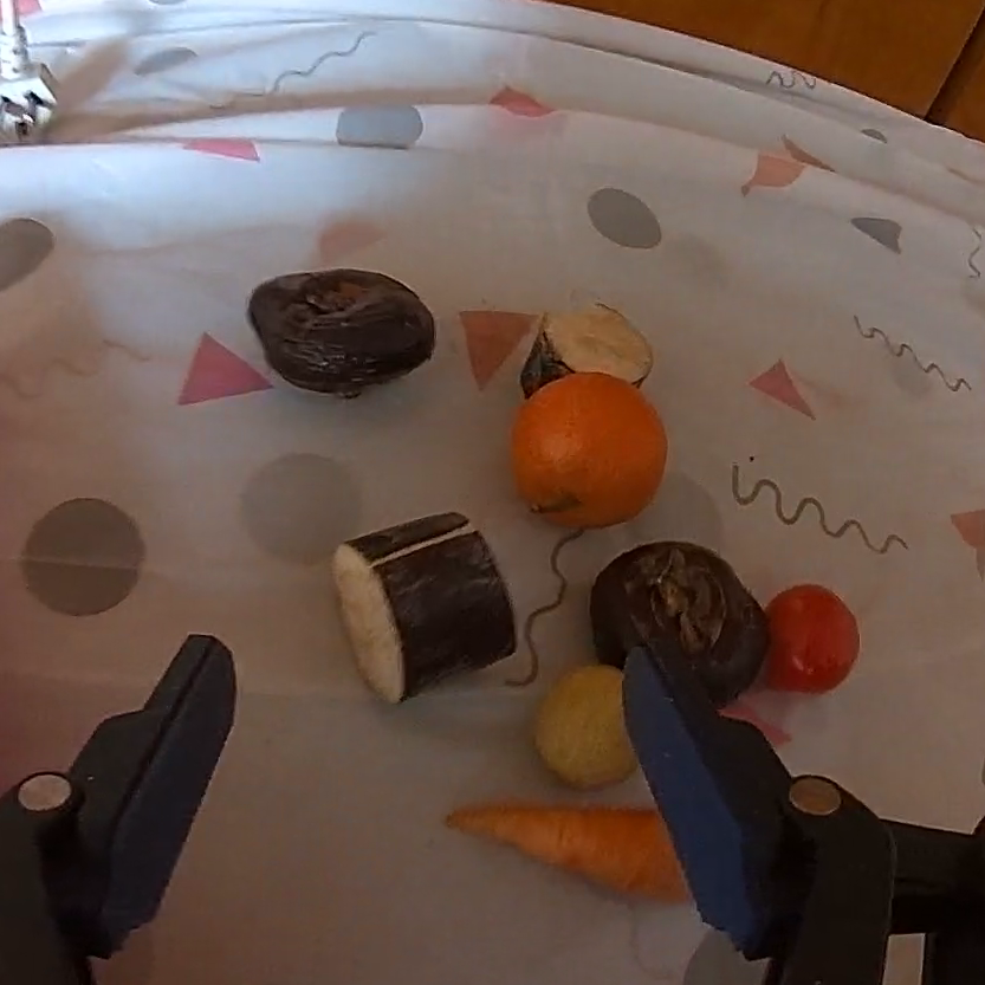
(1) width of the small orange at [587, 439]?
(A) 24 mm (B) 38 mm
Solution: B
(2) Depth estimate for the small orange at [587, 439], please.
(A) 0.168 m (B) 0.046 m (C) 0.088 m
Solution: A
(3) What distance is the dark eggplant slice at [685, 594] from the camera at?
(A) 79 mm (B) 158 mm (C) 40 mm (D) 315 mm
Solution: B
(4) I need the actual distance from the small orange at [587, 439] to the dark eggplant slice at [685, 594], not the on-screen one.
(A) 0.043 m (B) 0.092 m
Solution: A
